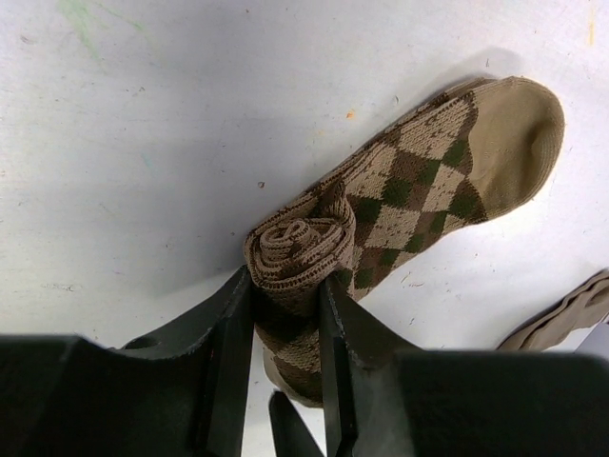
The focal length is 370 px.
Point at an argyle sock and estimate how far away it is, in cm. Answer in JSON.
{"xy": [461, 161], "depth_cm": 16.5}
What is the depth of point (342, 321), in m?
0.091
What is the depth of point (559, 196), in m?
0.263
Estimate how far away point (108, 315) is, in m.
0.141
